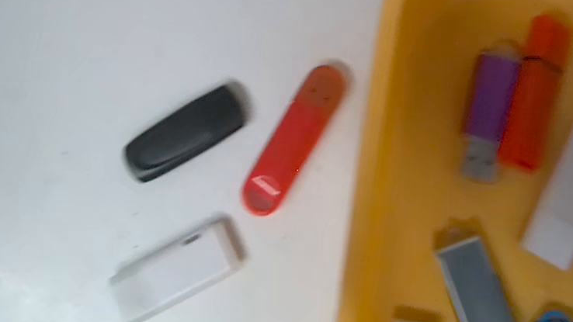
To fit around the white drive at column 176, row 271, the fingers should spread 2.2 cm.
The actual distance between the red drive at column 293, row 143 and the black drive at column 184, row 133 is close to 4.5 cm.
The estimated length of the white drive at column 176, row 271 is 5.4 cm.
